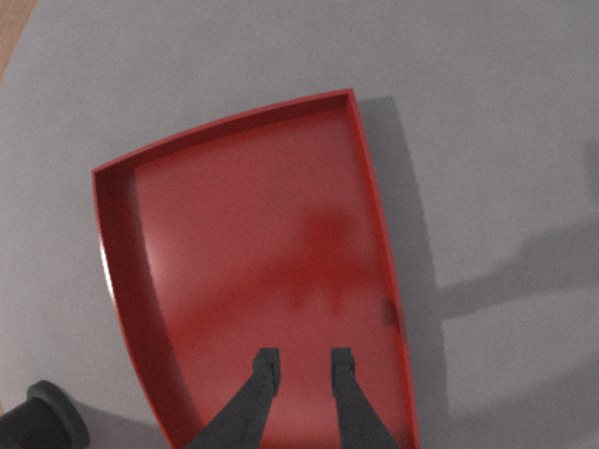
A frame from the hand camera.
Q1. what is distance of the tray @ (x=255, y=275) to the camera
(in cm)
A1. 17.1 centimeters.

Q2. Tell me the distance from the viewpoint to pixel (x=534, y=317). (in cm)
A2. 15.5 centimeters.

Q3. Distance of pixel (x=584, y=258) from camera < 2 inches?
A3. No.

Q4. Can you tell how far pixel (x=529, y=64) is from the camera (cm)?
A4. 15.6 centimeters.

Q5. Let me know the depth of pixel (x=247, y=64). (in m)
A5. 0.176 meters.

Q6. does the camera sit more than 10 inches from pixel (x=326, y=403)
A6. No.

